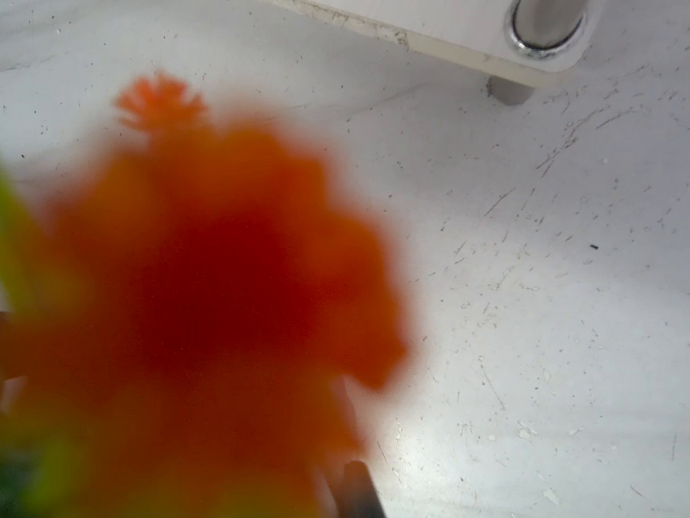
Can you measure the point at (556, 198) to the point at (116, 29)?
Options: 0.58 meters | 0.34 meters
0.34 meters
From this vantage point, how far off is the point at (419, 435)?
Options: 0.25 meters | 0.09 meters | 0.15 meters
0.25 meters
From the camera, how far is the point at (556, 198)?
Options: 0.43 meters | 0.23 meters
0.23 meters
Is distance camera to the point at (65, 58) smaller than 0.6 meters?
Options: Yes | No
Yes
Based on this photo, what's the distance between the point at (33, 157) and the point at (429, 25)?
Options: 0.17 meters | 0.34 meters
0.34 meters
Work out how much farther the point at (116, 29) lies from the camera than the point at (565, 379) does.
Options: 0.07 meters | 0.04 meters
0.07 meters
